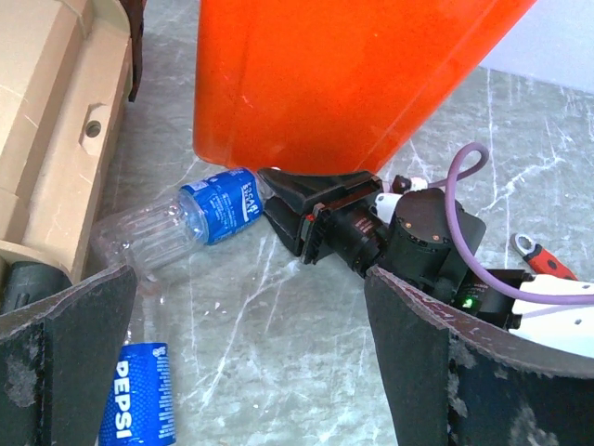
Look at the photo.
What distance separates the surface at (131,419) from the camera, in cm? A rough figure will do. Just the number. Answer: 28
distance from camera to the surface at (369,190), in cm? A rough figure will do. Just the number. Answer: 42
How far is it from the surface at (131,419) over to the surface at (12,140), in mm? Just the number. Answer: 208
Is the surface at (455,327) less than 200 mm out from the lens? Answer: yes
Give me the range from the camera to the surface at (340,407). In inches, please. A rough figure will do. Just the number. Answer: 15
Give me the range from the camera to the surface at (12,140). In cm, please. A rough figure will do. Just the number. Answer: 19
